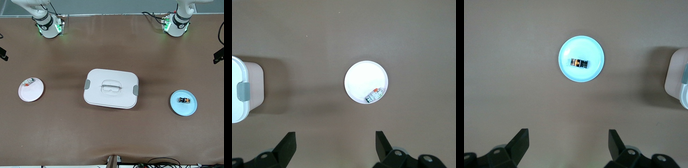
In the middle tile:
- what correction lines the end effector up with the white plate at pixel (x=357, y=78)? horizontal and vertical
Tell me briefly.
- Shift 7.1 centimeters to the right and 3.5 centimeters up.
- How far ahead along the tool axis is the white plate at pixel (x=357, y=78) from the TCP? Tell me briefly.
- Approximately 43.1 centimeters.
